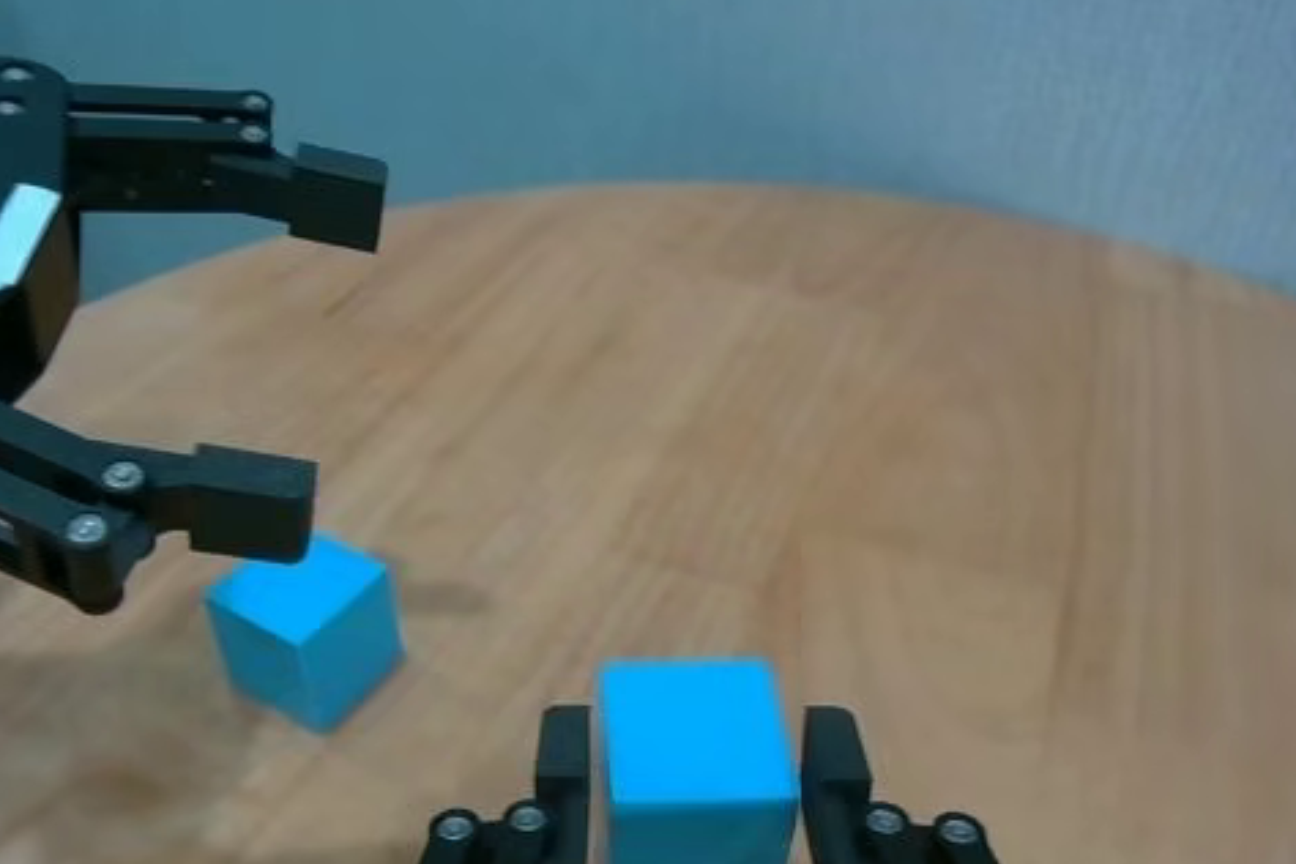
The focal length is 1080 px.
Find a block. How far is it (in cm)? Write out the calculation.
Position in the image: (307, 630)
Edge pixels: (227, 669), (396, 605)
Size in the image = √((396 − 227)² + (669 − 605)²) = 181 px
Physical size ≈ 4.2 cm
Depth = focal length × physical size / size in the image = 1080 × 4.2 / 181 = 25.1 cm
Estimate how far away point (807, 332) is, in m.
0.398
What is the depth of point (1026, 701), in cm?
26.0
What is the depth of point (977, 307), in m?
0.415
